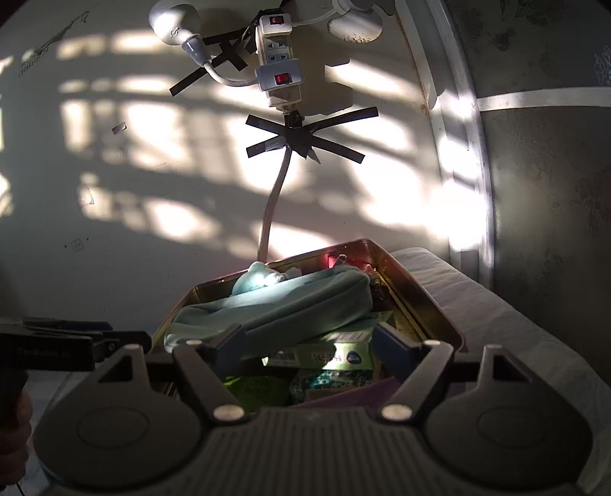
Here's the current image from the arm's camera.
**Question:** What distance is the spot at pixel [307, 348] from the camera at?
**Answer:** The depth is 25.5 cm.

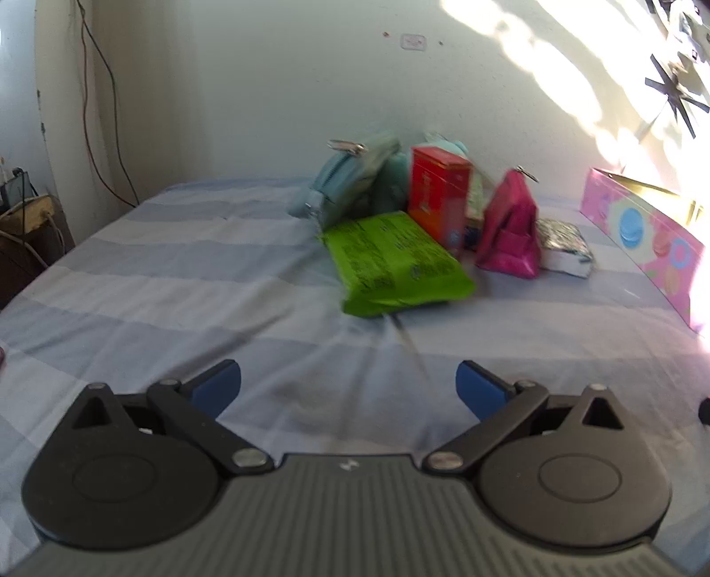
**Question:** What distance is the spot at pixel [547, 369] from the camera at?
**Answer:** The depth is 17.7 cm.

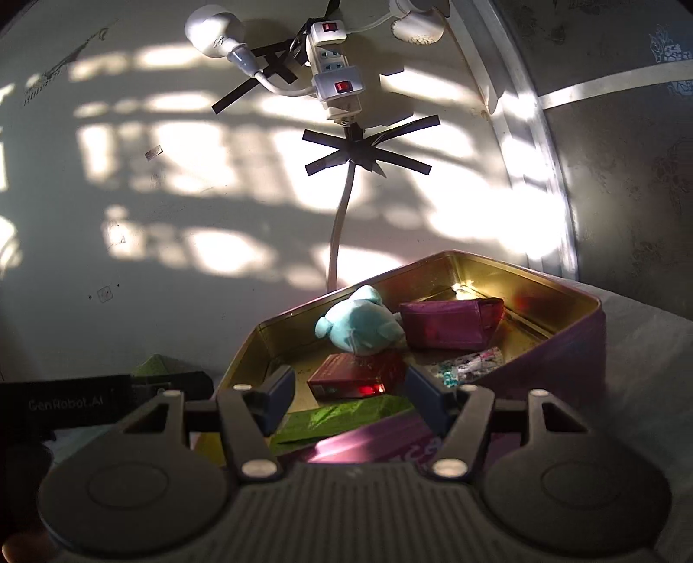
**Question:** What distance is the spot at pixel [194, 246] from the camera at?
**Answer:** The depth is 46.3 cm.

